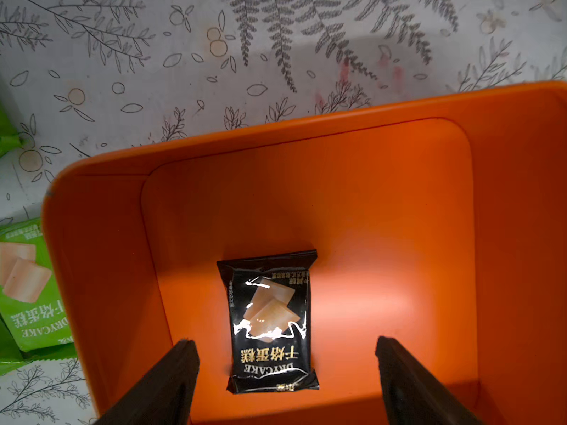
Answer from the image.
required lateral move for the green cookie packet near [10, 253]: left
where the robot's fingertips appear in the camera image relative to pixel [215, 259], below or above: below
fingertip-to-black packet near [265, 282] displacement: left 9 millimeters, up 1 millimeter, forward 34 millimeters
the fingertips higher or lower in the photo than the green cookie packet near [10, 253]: lower
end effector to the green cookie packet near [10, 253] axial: 40 millimeters
